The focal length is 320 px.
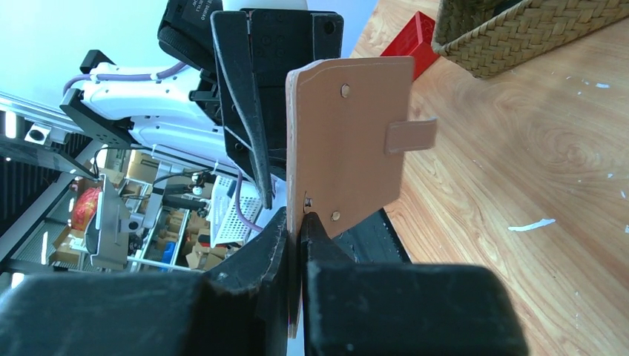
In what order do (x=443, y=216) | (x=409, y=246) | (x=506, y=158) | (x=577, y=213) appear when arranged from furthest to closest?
(x=409, y=246), (x=443, y=216), (x=506, y=158), (x=577, y=213)

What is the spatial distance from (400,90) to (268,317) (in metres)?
0.140

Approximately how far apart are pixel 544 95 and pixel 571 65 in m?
0.026

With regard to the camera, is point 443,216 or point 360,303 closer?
point 360,303

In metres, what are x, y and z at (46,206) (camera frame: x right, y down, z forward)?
(-3.287, 0.377, 3.905)

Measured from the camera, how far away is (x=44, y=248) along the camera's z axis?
3.805 meters

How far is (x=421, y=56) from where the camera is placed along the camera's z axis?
1.300ft

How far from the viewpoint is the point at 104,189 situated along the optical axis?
681 mm

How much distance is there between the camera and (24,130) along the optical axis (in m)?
0.726

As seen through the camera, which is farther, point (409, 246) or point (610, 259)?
point (409, 246)

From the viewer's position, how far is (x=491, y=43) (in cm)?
26.1

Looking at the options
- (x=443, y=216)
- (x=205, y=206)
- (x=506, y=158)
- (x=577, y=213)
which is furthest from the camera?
(x=205, y=206)

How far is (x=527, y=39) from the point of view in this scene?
24.8cm

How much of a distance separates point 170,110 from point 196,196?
108.4cm

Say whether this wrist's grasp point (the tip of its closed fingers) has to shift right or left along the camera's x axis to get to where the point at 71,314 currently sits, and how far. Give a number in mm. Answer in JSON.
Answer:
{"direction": "left", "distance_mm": 18}

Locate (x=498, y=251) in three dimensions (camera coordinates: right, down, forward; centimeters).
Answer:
(14.7, 5.9, 24.7)

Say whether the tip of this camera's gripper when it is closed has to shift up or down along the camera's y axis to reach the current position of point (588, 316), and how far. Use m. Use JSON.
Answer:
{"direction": "down", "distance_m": 0.064}

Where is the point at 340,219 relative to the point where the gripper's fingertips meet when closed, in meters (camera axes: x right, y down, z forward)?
(0.021, 0.004, 0.014)

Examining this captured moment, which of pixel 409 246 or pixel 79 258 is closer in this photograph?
pixel 409 246

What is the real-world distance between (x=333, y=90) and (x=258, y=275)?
3.43 inches

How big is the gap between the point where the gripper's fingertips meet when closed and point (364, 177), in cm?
4.2

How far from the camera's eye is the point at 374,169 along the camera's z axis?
0.169 meters

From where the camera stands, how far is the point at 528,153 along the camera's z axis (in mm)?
249

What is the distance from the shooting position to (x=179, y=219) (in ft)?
13.313

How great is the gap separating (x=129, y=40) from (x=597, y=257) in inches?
32.10

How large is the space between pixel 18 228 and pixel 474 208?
5068mm

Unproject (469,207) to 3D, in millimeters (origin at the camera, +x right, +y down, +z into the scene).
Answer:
(142, 28, 285)
